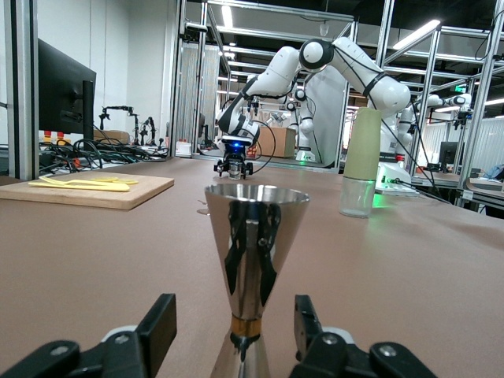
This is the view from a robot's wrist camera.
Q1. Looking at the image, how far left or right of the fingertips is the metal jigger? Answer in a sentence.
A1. The left-right offset of the metal jigger with respect to the end effector is 0.4 inches right.

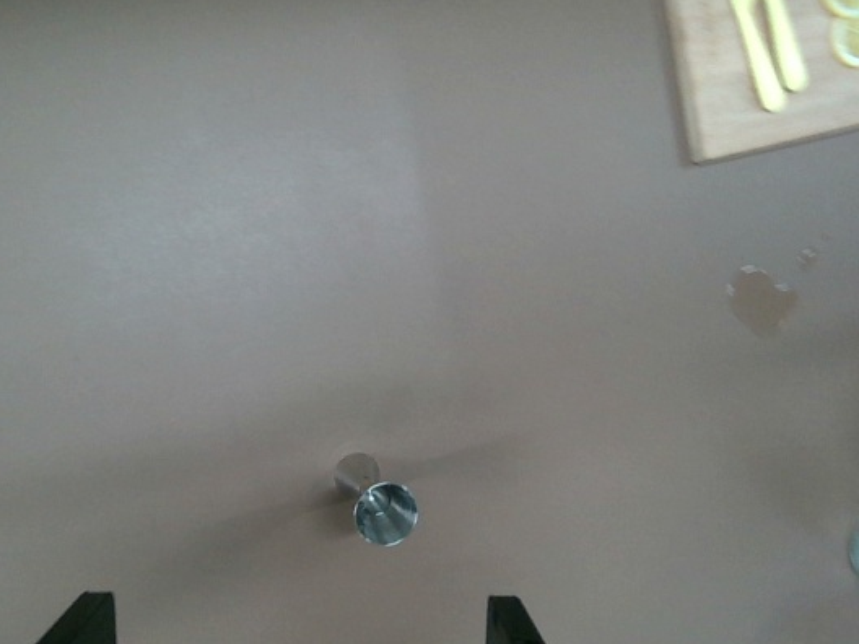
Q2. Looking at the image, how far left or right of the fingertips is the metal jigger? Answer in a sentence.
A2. The left-right offset of the metal jigger with respect to the end effector is 1.7 inches right.

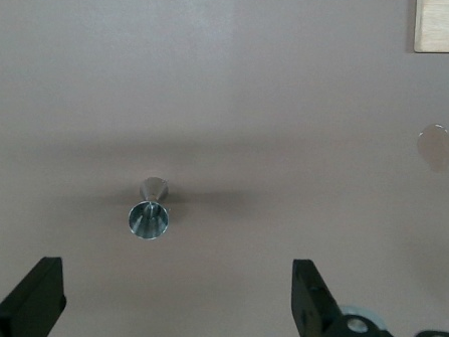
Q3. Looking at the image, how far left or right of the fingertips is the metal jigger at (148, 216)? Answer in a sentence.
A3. The left-right offset of the metal jigger at (148, 216) with respect to the end effector is 2.3 inches left.

